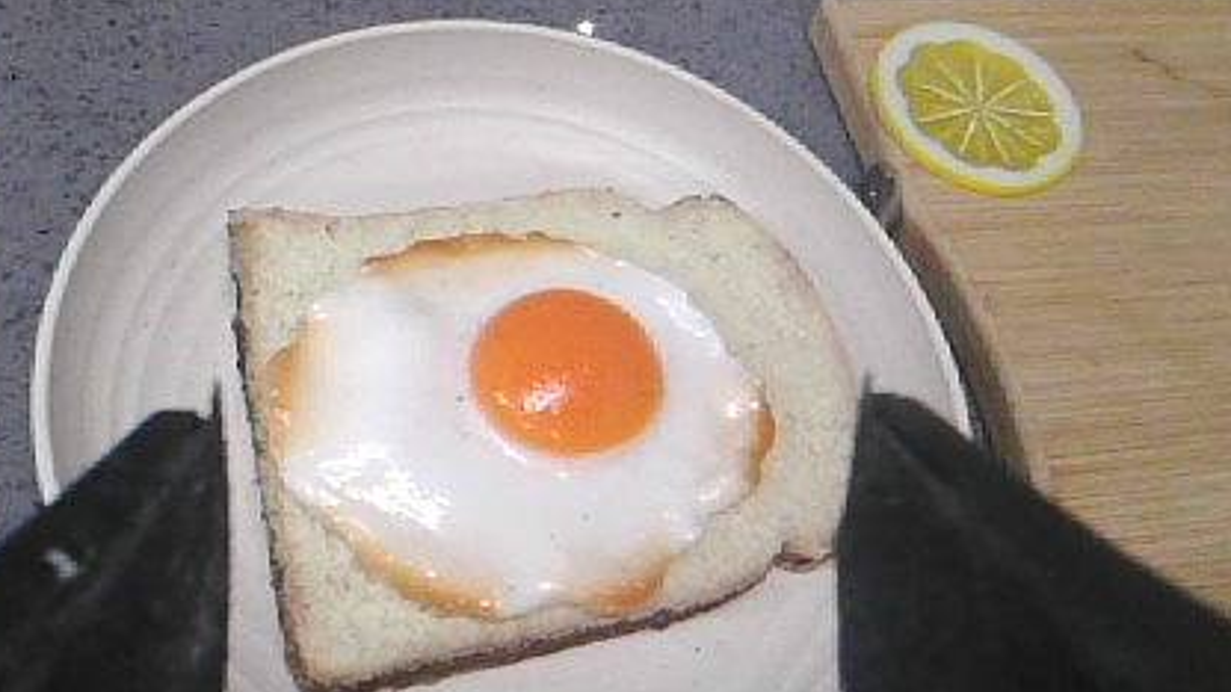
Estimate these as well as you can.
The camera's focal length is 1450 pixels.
**The fried egg is the goal: which vertical direction on screen gets the bread there?**
Up

**Is the bread under 9 centimetres wide?**
No

**Is the fried egg too wide for the fingers, given they open to 4 centimetres?**
Yes

